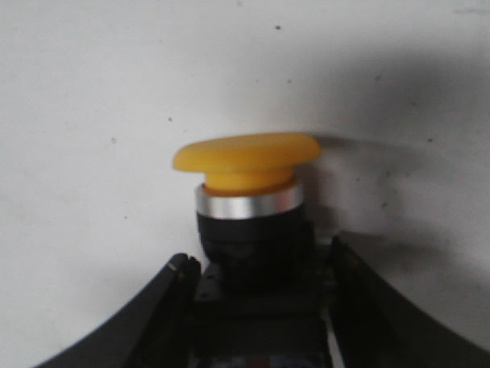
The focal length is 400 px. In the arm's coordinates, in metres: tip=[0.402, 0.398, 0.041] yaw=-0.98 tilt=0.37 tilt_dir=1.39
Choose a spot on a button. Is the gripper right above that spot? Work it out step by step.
Button: pixel (248, 199)
Going straight down, the gripper lands at: (265, 281)
Gap right in the image: about 0.003 m
Gap up in the image: about 0.028 m
Image right, in the arm's axes = (cos(yaw), sin(yaw)) = (cos(-0.98), sin(-0.98)) = (0.557, -0.830)
Image up, in the arm's axes = (-sin(yaw), cos(yaw)) = (0.830, 0.557)
Move = gap right * image right + gap up * image up = 0.003 * (0.557, -0.830) + 0.028 * (0.830, 0.557) = (0.025, 0.013) m
Goal = tip + move = (0.402, 0.398) + (0.025, 0.013) = (0.427, 0.411) m
Distance to move = sqrt(0.025^2 + 0.013^2) = 0.028 m
Lined up (within 0.02 m)? 0.028 >= 0.02, so no
